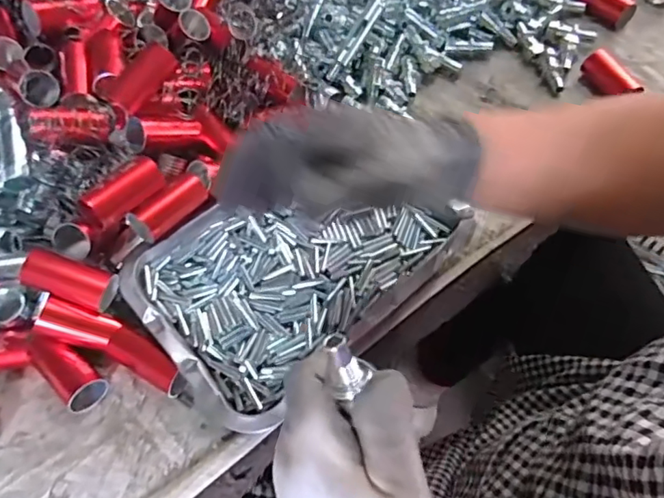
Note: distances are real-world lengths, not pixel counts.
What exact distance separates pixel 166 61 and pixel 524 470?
1.364ft

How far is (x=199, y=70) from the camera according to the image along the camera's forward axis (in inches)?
19.90

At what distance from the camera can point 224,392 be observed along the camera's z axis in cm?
38.2

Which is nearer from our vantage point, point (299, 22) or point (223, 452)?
point (223, 452)

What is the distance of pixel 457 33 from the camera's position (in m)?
0.590

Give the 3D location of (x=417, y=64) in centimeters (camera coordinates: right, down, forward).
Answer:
(9.0, -19.5, 56.7)

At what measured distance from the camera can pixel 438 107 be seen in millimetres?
558

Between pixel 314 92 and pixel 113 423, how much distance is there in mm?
334

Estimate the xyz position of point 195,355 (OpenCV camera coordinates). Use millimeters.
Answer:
(-99, 78, 392)

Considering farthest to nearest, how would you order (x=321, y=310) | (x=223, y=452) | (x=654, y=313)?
1. (x=654, y=313)
2. (x=321, y=310)
3. (x=223, y=452)

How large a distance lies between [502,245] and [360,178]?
225 millimetres

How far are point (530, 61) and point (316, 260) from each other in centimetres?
34.2

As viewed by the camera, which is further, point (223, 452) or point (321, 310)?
point (321, 310)

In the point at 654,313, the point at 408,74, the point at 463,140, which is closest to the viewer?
the point at 463,140

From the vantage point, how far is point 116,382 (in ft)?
1.337

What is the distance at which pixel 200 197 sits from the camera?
449 mm

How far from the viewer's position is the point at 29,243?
0.437m

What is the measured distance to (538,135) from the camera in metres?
0.344

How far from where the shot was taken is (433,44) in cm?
58.3

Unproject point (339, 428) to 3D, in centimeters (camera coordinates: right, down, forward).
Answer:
(0.3, 8.2, 24.4)

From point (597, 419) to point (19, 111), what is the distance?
1.586ft
